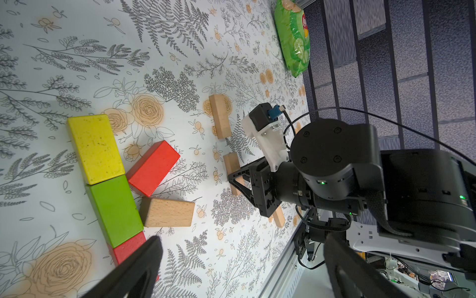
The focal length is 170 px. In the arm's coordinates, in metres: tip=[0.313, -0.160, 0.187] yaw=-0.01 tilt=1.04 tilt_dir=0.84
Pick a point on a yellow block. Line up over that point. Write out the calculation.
Yellow block: pixel (90, 130)
Going straight down, the gripper lands at: (146, 218)
Gap right in the picture ~ -0.061 m
Gap up in the picture ~ 0.078 m
Picture right, in the arm's axes = (cos(yaw), sin(yaw)) = (cos(-0.01), sin(-0.01)) = (1.000, -0.010)
Picture up, in the arm's axes = (-sin(yaw), cos(yaw)) = (0.010, 1.000)
Move = gap right * picture right + gap up * picture up = -0.061 * (1.000, -0.010) + 0.078 * (0.010, 1.000) = (-0.060, 0.079) m
New position = tip + move = (0.313, -0.160) + (-0.060, 0.079) = (0.253, -0.081) m
Length of the move = sqrt((-0.060)**2 + 0.079**2) = 0.099 m
Lined up before the move (within 0.02 m)? 0.099 >= 0.02, so no
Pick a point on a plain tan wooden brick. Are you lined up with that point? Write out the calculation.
Plain tan wooden brick: pixel (161, 212)
Going straight down, the gripper lands at: (146, 218)
Gap right in the picture ~ 0.015 m
Gap up in the picture ~ 0.005 m
Picture right, in the arm's axes = (cos(yaw), sin(yaw)) = (cos(-0.01), sin(-0.01)) = (1.000, -0.010)
Picture up, in the arm's axes = (-sin(yaw), cos(yaw)) = (0.010, 1.000)
Move = gap right * picture right + gap up * picture up = 0.015 * (1.000, -0.010) + 0.005 * (0.010, 1.000) = (0.015, 0.005) m
New position = tip + move = (0.313, -0.160) + (0.015, 0.005) = (0.328, -0.155) m
Length of the move = sqrt(0.015**2 + 0.005**2) = 0.016 m
Lined up (within 0.02 m)? 0.016 < 0.02, so yes
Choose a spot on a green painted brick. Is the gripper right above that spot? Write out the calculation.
Green painted brick: pixel (109, 195)
Going straight down, the gripper lands at: (146, 218)
Gap right in the picture ~ -0.037 m
Gap up in the picture ~ 0.025 m
Picture right, in the arm's axes = (cos(yaw), sin(yaw)) = (cos(-0.01), sin(-0.01)) = (1.000, -0.010)
Picture up, in the arm's axes = (-sin(yaw), cos(yaw)) = (0.010, 1.000)
Move = gap right * picture right + gap up * picture up = -0.037 * (1.000, -0.010) + 0.025 * (0.010, 1.000) = (-0.037, 0.025) m
New position = tip + move = (0.313, -0.160) + (-0.037, 0.025) = (0.276, -0.135) m
Length of the move = sqrt((-0.037)**2 + 0.025**2) = 0.045 m
Lined up (within 0.02 m)? 0.045 >= 0.02, so no
